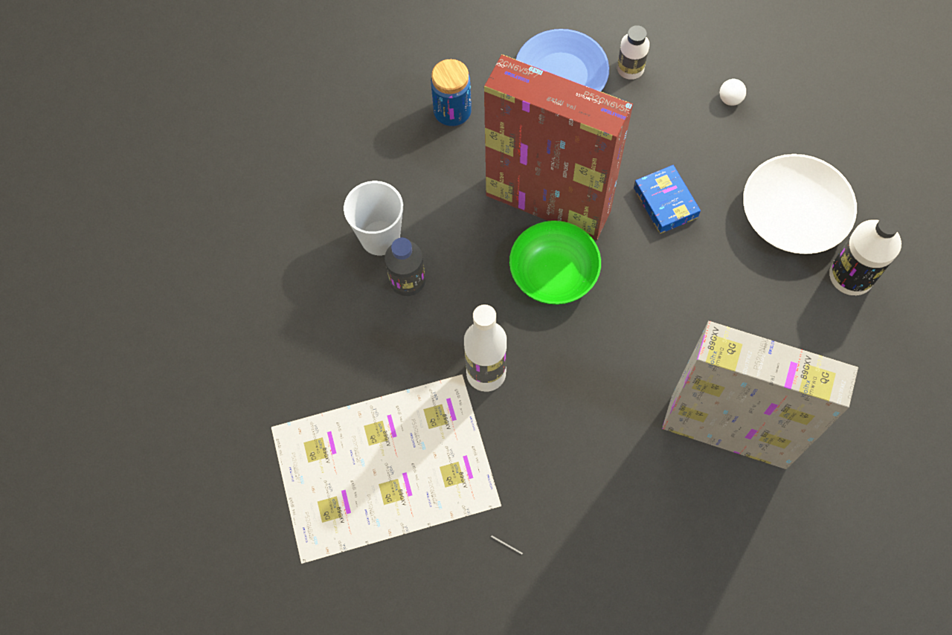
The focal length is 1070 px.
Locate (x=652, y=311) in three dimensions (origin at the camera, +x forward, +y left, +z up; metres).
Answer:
(1.669, -0.274, 0.009)

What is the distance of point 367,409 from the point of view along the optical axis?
1.618 m

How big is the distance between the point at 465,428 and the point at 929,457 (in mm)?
681

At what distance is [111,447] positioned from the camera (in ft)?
5.257

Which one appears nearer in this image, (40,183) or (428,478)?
(428,478)

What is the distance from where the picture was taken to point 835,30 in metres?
1.860

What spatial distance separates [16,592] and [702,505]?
0.987 metres

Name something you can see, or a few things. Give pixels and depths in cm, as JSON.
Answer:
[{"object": "box", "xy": [552, 145], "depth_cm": 151.9}, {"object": "bottle", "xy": [485, 350], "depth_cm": 148.1}]

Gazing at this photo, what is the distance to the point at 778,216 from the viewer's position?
67.83 inches

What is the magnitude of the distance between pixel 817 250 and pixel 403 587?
81.1cm

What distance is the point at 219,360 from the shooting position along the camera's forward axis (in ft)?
5.418

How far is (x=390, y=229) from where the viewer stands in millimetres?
1619

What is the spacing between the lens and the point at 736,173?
1758mm

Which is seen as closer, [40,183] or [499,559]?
[499,559]

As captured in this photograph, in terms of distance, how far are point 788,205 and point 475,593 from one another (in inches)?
31.09

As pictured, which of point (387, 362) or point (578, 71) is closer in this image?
point (387, 362)

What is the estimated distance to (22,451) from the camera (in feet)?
5.259

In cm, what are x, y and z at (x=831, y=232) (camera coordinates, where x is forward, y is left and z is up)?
(169.8, -56.3, 13.5)
